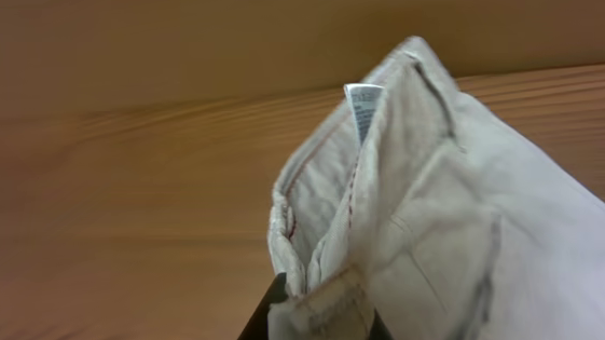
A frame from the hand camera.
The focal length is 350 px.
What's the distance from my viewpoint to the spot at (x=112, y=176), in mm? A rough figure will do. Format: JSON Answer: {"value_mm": 411}
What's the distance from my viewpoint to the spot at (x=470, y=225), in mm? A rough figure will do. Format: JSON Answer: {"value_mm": 215}
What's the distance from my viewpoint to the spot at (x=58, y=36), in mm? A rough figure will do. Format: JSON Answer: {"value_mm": 323}
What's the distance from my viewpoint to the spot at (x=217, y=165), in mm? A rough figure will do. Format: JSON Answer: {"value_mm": 376}
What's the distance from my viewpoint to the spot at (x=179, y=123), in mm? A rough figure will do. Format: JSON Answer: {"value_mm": 415}
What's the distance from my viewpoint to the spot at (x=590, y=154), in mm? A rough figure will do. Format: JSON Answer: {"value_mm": 275}
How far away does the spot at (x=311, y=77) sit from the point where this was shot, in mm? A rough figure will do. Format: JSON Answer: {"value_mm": 363}
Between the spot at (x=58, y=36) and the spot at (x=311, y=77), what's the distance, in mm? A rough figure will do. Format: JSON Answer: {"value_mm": 236}
